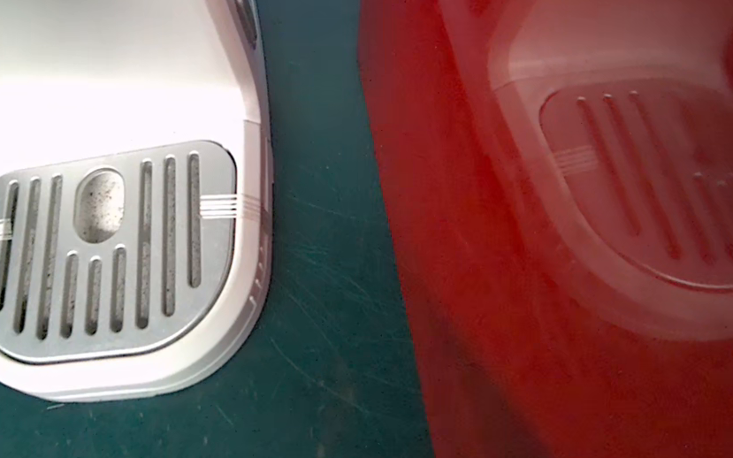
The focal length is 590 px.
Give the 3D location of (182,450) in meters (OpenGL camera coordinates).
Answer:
(-0.063, -0.070, -0.195)

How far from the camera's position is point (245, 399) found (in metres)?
0.202

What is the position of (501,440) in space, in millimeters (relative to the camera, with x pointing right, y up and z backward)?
(38, -59, -199)

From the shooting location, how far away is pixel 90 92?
7.80 inches

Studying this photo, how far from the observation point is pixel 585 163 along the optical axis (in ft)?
0.723

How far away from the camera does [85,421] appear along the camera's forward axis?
19.8cm

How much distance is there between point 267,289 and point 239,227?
0.081 ft

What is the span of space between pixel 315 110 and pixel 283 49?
1.34 inches

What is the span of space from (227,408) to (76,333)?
5.7 cm

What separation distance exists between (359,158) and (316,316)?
61mm

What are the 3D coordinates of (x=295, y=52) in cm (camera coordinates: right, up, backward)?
(-3.2, 7.2, -25.6)

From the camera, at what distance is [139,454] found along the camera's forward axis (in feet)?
0.637

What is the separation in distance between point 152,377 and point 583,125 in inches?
6.52

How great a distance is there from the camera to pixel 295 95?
248 millimetres

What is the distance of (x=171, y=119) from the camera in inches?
8.33

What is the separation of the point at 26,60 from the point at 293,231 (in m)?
0.112

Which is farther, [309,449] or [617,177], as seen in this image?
[617,177]

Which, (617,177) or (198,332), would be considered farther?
(617,177)

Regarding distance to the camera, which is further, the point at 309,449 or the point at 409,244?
the point at 409,244

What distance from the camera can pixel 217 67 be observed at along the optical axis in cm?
20.2

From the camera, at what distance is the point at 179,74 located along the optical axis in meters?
0.201
